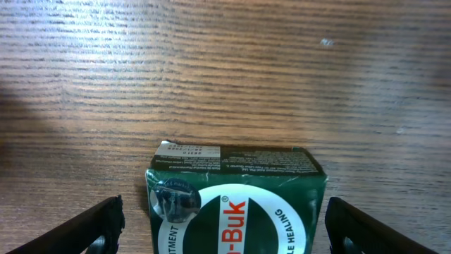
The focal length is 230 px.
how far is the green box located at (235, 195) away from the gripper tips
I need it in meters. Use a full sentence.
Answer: The green box located at (235, 195) lies roughly 0.019 meters from the fingertips.
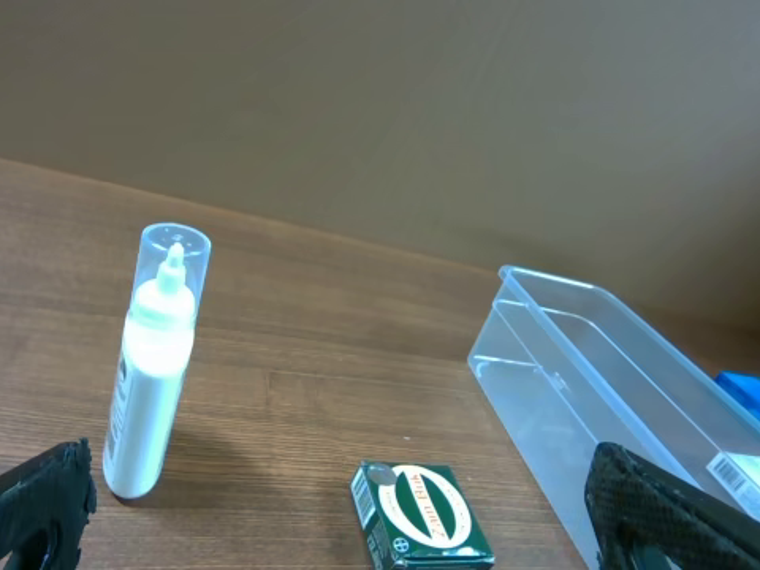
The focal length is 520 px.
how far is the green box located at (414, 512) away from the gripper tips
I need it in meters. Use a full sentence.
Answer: The green box located at (414, 512) lies roughly 0.211 meters from the fingertips.
